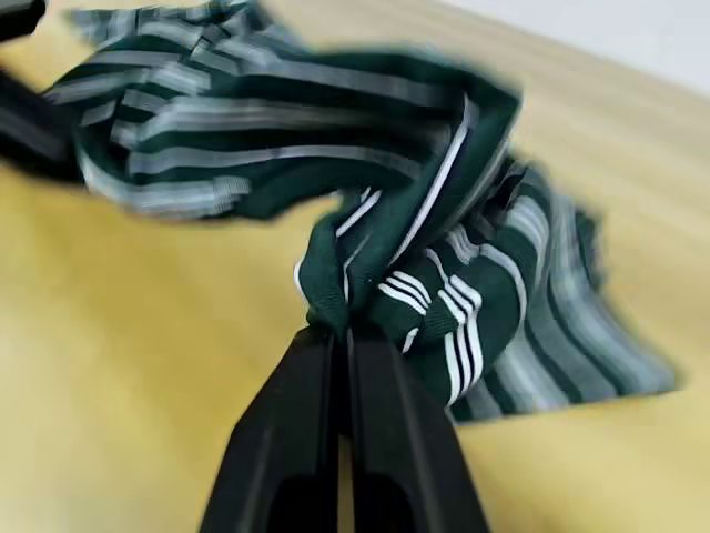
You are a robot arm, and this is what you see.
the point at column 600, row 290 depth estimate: 15 cm
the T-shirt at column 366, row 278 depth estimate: 10 cm
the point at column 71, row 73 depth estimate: 21 cm
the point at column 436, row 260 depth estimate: 13 cm
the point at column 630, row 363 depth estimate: 13 cm
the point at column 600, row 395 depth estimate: 12 cm
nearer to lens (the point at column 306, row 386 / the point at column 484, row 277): the point at column 306, row 386
